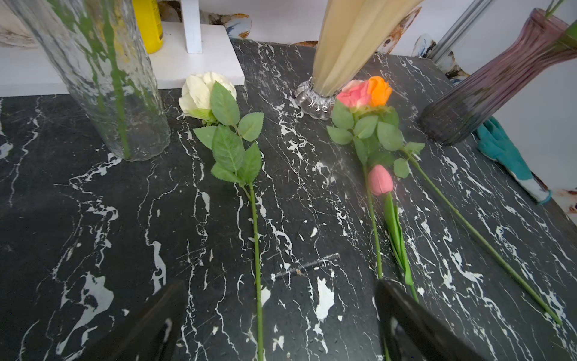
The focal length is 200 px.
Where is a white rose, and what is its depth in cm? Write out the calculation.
Pixel: (208, 94)
Edges: (198, 118), (217, 73)
Span in the image = √((217 − 198)² + (118 − 73)²) = 49 px
Real span ≈ 7.0 cm
Distance = focal length × real span ÷ span in the image = 200 × 7.0 ÷ 49 = 28.6 cm
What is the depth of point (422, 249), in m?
0.312
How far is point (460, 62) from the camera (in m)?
0.663
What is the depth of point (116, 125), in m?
0.209
